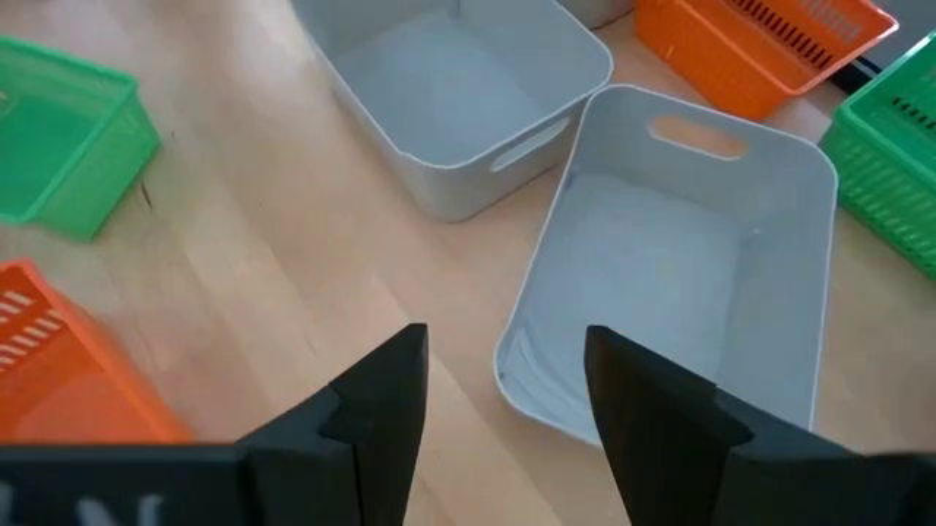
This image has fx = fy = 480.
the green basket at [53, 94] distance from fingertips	41 centimetres
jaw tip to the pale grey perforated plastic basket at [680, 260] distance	25 centimetres
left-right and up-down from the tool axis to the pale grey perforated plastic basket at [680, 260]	13 centimetres to the right / 5 centimetres down
